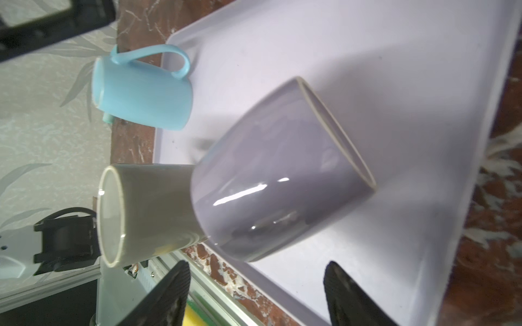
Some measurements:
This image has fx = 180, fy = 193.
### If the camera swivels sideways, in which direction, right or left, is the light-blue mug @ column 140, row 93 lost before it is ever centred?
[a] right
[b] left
a

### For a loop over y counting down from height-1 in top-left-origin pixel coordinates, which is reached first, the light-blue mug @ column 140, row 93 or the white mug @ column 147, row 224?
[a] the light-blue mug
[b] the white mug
b

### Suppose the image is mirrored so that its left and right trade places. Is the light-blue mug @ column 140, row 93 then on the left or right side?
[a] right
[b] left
a

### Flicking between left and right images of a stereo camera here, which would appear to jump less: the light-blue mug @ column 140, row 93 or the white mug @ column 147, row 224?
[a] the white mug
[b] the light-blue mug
b

